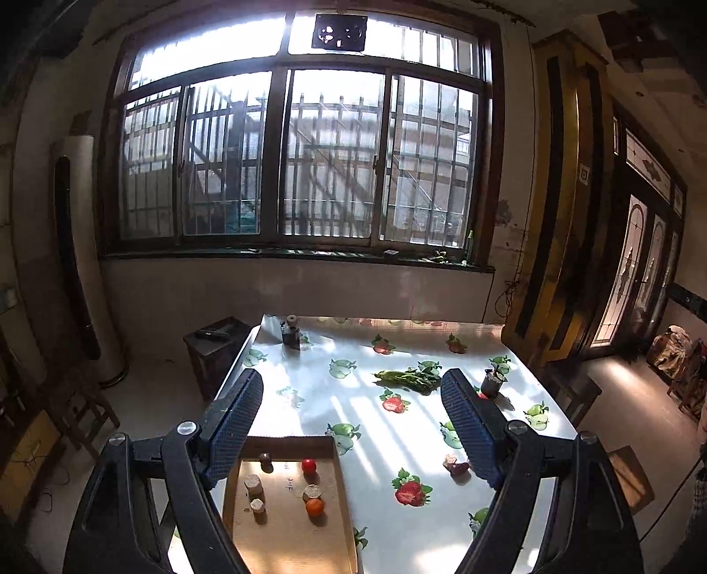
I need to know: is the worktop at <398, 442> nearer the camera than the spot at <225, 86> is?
Yes
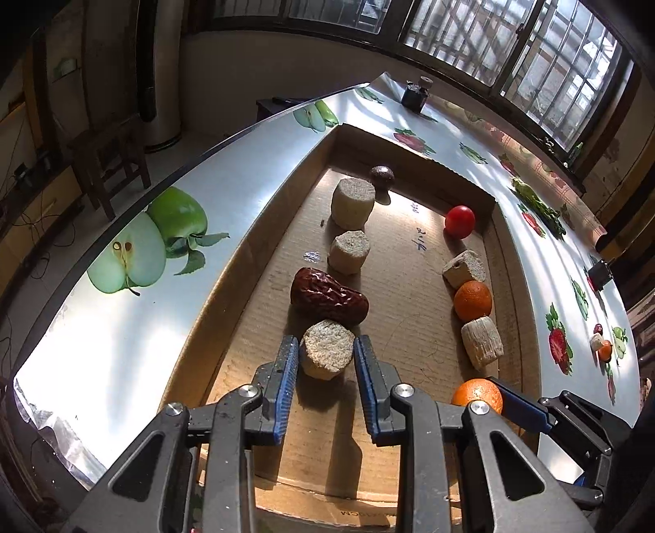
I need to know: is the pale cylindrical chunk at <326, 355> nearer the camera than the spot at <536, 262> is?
Yes
